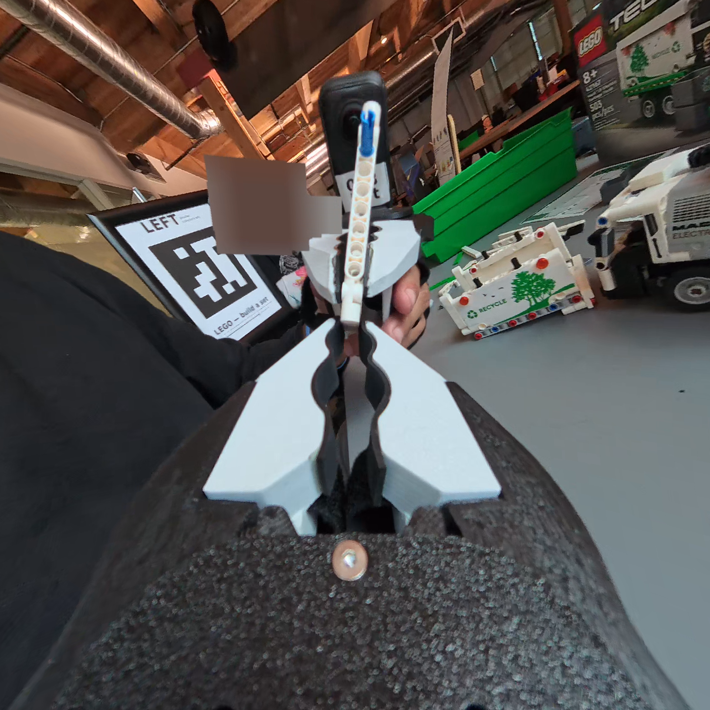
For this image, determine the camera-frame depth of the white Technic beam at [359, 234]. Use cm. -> 12.1 cm
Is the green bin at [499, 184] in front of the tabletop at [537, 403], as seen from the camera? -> no
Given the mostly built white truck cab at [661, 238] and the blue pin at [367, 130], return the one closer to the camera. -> the blue pin
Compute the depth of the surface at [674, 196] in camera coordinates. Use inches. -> 6.2 in
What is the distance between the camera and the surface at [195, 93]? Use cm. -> 336.1 cm
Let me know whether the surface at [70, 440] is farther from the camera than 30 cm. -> no
